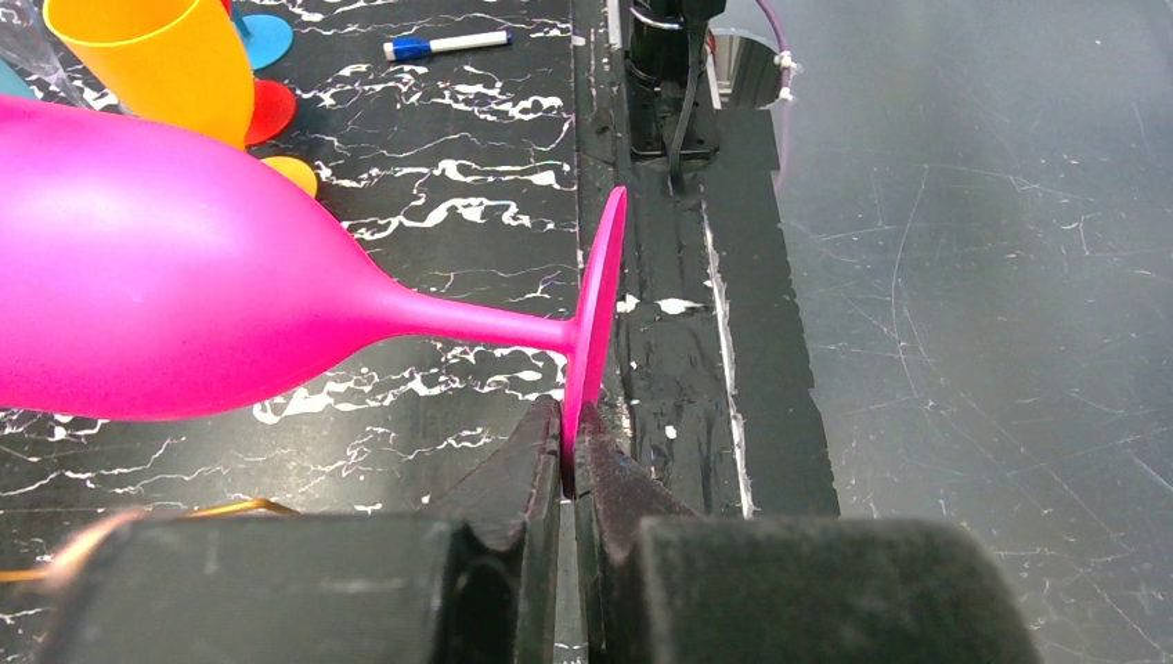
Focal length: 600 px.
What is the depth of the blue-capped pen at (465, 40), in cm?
52.4
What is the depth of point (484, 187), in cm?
46.2
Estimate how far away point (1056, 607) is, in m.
0.33
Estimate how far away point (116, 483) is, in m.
0.37
